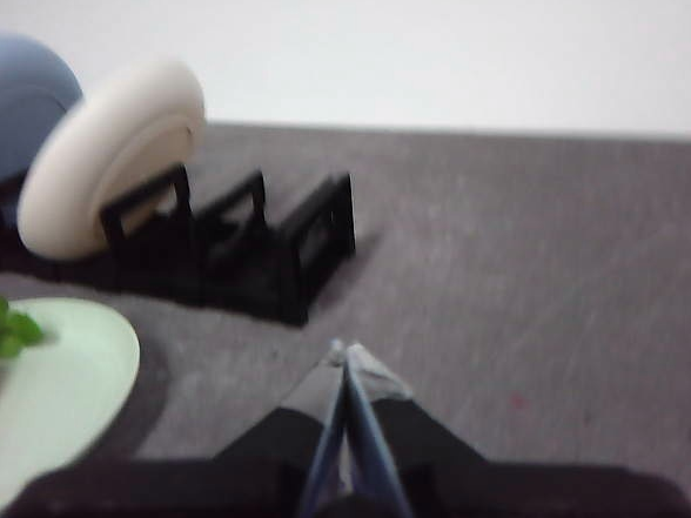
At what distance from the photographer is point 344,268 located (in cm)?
44.6

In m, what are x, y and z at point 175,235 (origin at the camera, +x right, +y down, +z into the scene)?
(-0.155, -0.021, 0.483)

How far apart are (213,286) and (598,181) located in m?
0.413

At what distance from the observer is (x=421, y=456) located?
3.19 inches

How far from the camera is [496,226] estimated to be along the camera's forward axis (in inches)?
19.42

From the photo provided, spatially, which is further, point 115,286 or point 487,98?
point 487,98

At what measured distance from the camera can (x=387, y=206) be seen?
21.51 inches

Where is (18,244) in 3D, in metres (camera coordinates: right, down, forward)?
(-0.286, -0.012, 0.467)

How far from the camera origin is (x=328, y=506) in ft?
0.284

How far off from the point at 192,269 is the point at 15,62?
23.0 cm

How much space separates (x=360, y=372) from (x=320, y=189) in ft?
1.026

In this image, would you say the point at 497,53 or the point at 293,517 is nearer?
the point at 293,517

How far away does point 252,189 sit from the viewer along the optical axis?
0.455 metres

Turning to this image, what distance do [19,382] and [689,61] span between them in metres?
0.741

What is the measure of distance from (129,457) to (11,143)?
0.320m

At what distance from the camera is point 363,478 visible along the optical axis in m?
0.102

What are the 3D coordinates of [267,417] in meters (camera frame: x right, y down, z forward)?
(-0.014, 0.028, 0.093)

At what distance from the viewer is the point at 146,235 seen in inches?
18.76

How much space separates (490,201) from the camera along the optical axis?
53.9 centimetres

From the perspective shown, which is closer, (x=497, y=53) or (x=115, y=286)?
(x=115, y=286)

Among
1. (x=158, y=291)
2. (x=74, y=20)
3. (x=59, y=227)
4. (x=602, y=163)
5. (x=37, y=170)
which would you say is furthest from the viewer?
(x=74, y=20)

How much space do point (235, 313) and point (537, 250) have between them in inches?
10.08

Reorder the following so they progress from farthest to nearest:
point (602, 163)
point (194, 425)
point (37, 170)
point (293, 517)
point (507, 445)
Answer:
point (602, 163) → point (37, 170) → point (194, 425) → point (507, 445) → point (293, 517)
